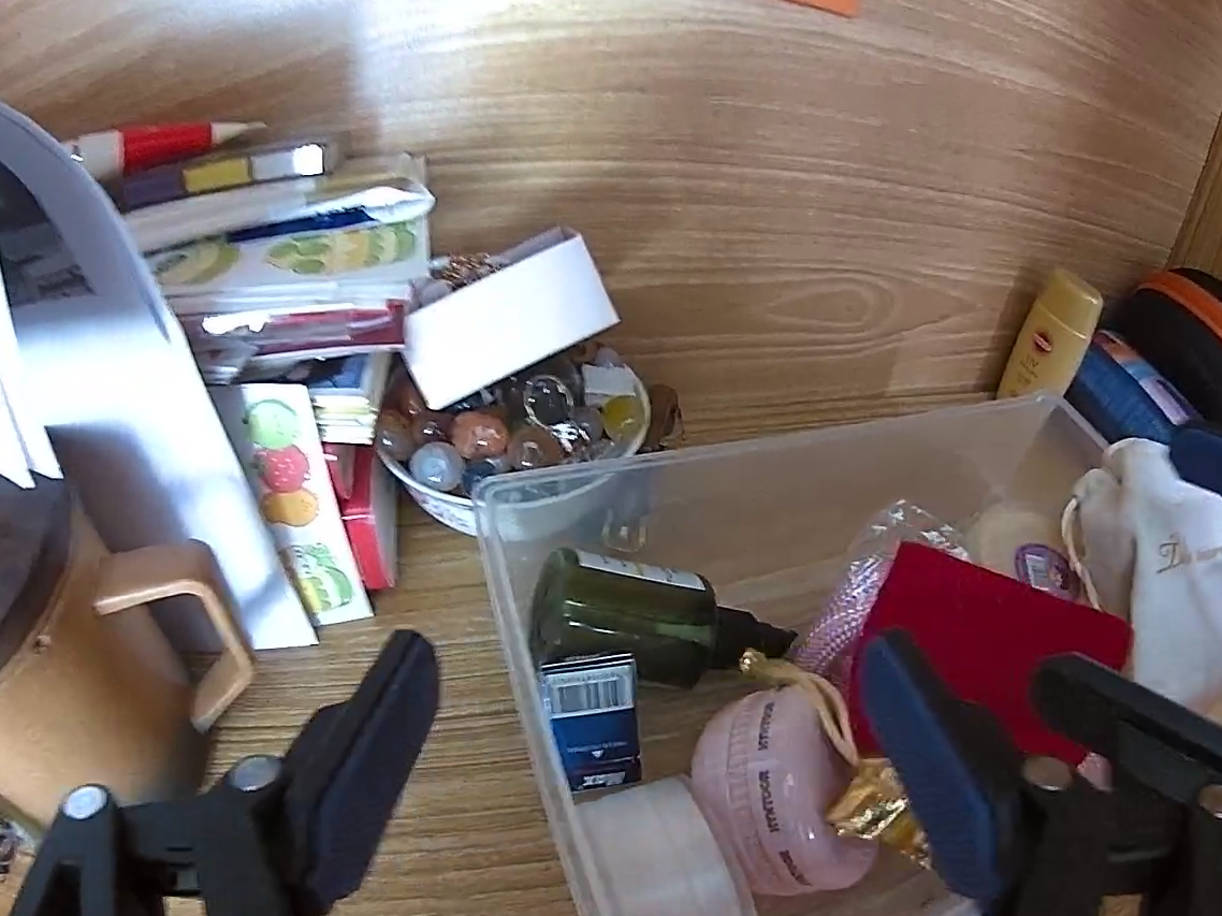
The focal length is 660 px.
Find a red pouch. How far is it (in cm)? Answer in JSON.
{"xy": [987, 642], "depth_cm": 15.9}
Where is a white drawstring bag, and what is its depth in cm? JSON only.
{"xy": [1191, 578], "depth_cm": 15.0}
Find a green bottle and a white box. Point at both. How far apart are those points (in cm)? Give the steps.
Green bottle: pixel (627, 615), depth ~ 19.4 cm
White box: pixel (509, 315), depth ~ 20.8 cm
Gap in the image plane ~ 10.2 cm
Depth gap = 20.8 - 19.4 = 1.4 cm
Straight-line distance = sqrt(gap in the image plane**2 + depth gap**2) = sqrt(10.2**2 + 1.4**2) = 10.3 cm
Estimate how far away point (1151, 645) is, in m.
0.141
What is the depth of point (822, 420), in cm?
36.2
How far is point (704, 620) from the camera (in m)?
0.204
